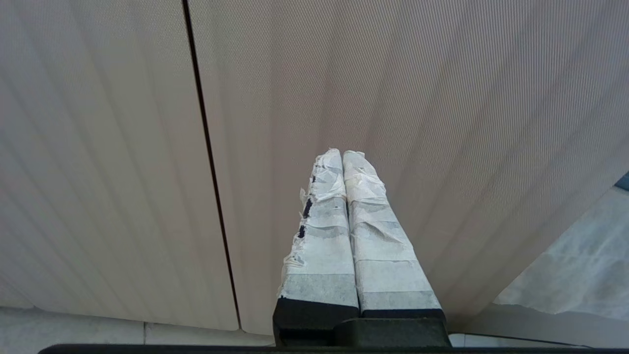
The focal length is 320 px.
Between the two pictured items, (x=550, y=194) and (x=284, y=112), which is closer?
(x=284, y=112)

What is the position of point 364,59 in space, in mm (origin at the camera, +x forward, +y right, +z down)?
(244, 38, -95)

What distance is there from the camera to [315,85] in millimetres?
260

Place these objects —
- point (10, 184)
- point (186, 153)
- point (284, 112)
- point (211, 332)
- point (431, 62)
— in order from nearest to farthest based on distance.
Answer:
point (431, 62), point (284, 112), point (186, 153), point (10, 184), point (211, 332)

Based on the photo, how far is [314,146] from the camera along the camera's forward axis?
304 millimetres

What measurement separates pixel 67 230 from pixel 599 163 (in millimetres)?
626

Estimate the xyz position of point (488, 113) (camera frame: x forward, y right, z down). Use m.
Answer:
(0.270, 0.149, -0.059)

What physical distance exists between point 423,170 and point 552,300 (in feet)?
1.238

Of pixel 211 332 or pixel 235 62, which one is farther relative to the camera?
pixel 211 332

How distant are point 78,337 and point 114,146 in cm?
57.9

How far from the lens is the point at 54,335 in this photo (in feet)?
2.146

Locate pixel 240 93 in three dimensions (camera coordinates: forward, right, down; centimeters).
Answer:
(26.9, -6.3, -7.5)

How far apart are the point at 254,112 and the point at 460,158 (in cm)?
19.9

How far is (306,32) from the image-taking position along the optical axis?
0.232 meters

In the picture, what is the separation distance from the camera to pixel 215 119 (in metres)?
0.288

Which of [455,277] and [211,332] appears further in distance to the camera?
[211,332]

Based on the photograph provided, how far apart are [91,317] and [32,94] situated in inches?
23.15

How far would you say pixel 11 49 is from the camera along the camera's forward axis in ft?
0.830

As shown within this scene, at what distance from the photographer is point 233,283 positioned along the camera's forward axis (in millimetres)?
512

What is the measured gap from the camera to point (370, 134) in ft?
0.960

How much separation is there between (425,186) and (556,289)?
0.327 meters

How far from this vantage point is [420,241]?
40.1 centimetres

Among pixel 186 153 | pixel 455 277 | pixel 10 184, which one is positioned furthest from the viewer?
pixel 455 277
